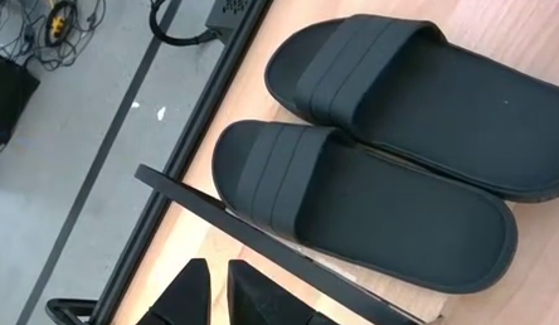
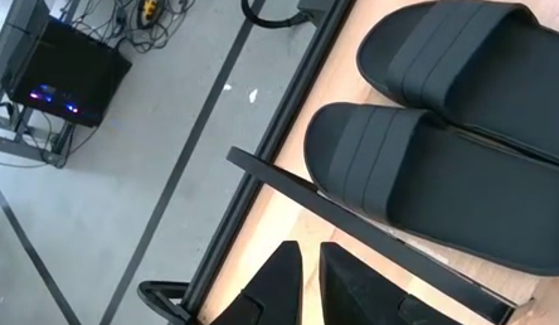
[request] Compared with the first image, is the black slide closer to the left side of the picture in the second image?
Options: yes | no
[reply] no
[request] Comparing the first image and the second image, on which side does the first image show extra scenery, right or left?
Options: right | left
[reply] right
